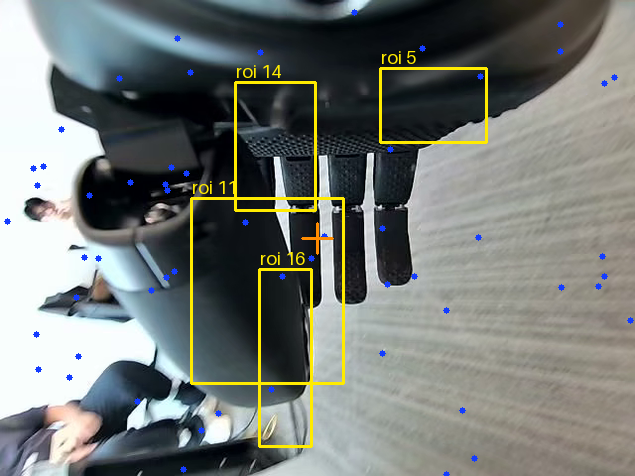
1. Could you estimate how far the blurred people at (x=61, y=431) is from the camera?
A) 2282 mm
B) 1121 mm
B
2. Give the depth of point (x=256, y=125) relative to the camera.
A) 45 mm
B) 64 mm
B
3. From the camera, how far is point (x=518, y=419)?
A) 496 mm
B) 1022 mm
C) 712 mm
A
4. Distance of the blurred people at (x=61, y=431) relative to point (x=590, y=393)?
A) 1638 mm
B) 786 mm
A
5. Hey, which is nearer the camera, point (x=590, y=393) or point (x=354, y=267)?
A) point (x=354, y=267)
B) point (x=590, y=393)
A
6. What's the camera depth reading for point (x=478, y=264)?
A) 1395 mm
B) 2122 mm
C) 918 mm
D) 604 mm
D
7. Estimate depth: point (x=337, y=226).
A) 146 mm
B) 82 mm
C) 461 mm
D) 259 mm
A
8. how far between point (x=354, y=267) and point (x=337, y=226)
21 mm
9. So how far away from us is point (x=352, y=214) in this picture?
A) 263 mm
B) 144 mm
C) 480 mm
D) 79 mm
B
